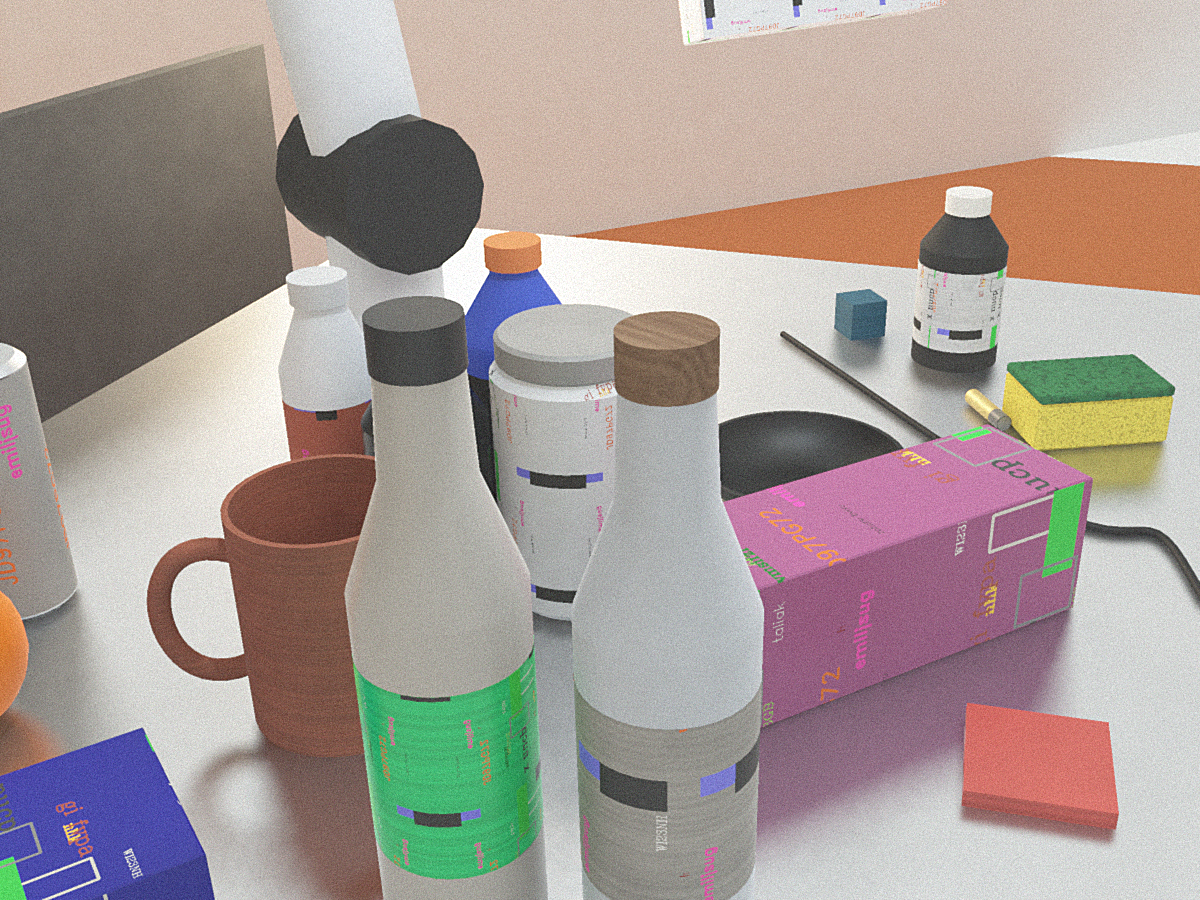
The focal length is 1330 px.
Looking through the camera, the cube at x=860, y=314 is about 0.975 m away.
Pixel x=957, y=41 has a depth from the camera of 4.506 m.
The sponge at x=1087, y=402 has a depth from the camera of 0.801 m.
